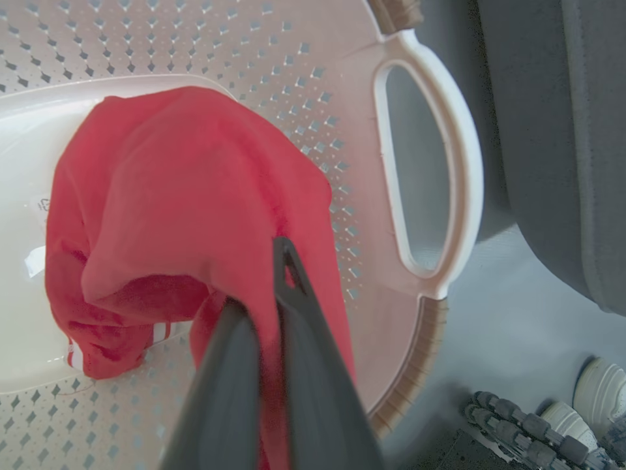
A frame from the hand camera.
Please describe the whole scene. A dark gripper is holding a piece of red fabric over a pale, perforated plastic basket. The basket has a white handle and sits beside a grey padded-looking object. Part of a white shoe and a dark, segmented object can be seen on the floor in the lower right corner.
Find the distance between the cream basket seen at <452, 137> and the camera. Use millimetres. Answer in a sentence. The distance between the lens and the cream basket seen at <452, 137> is 113 millimeters.
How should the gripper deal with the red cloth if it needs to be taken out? Keep a firm pinch on the fold and lift it slowly straight up so that it doesn't snag on the rim.
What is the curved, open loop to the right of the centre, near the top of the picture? It is a white carrying handle on the side of the basket.
nearer the camera? the spot at <18, 293> or the spot at <564, 331>
Answer in a sentence. Comparing the spot at <18, 293> and the spot at <564, 331>, the smaller distance from the camera belongs to the spot at <18, 293>.
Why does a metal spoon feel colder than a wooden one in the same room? Metal conducts heat away from your hand faster than wood does.
I'm wondering how far the spot at <471, 228> is from the cream basket seen at <452, 137>. Use millimetres. Answer in a sentence. In the real scene, the cream basket seen at <452, 137> and the spot at <471, 228> are separated by 34 millimeters, point to point.
Depth check: which is nearer the camera, the spot at <616, 190> or the spot at <471, 228>? Answer in a sentence. Of the spot at <471, 228> and the spot at <616, 190>, the one nearer the lens is the spot at <471, 228>.
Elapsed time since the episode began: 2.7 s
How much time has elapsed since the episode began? 2.7 seconds
